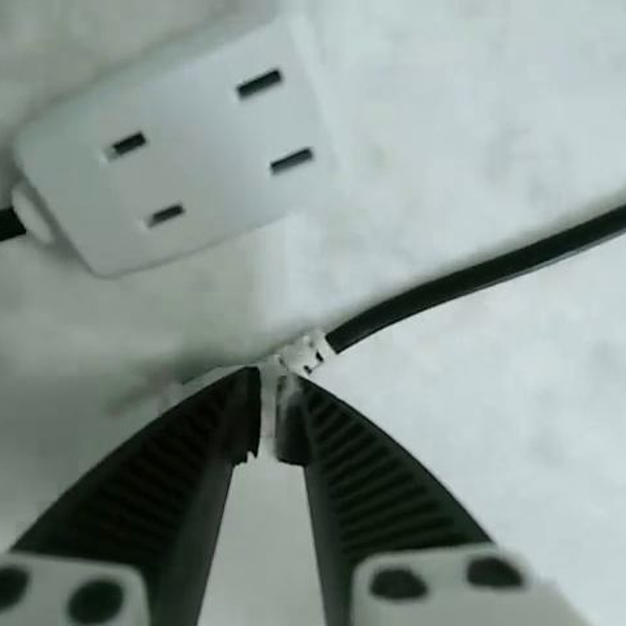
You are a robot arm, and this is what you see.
which one is more distant the white outlet socket or the two-prong plug
Answer in JSON.
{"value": "two-prong plug"}
Could you estimate how far the plug lead is from the camera? Report lengths in mm. Answer in JSON.
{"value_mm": 127}
From end to end, how long is the white outlet socket? Report lengths in mm. Answer in JSON.
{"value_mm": 54}
Tell me how wide the white outlet socket is. Report lengths in mm. Answer in JSON.
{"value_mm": 33}
